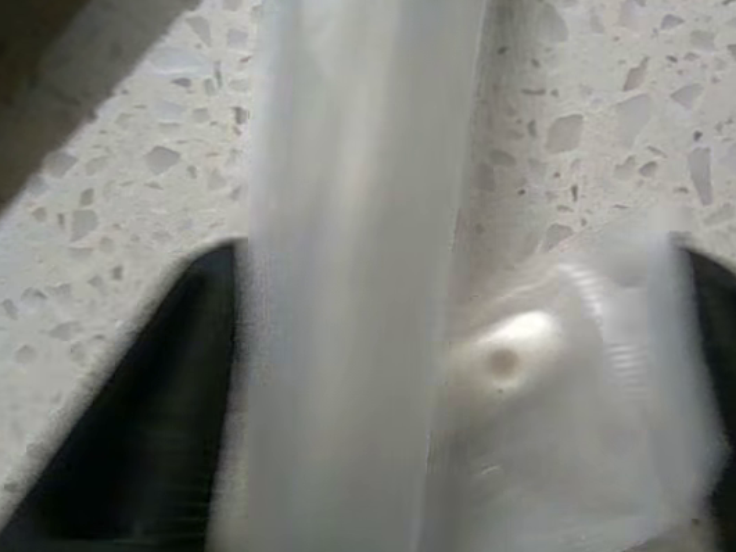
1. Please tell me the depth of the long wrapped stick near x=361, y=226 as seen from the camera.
4.6in.
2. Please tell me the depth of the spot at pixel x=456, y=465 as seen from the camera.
5.1in.
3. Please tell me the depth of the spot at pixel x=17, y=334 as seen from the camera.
5.6in.
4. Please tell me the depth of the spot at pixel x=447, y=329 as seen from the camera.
4.8in.
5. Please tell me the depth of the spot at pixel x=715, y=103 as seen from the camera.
5.1in.
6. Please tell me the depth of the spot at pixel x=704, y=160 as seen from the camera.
5.1in.
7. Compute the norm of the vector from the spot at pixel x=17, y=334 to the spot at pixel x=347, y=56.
2.7in.
